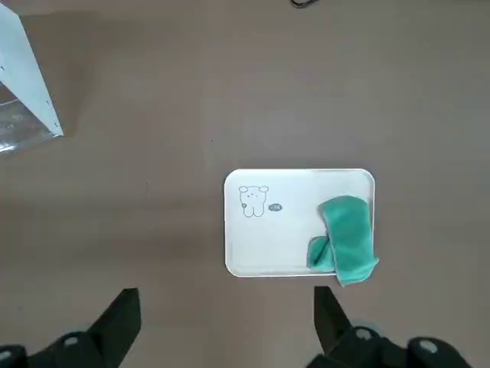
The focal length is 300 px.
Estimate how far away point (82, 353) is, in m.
0.09
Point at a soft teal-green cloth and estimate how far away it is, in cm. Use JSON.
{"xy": [346, 252], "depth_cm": 58.7}
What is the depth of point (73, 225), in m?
0.59
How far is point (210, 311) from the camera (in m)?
0.62
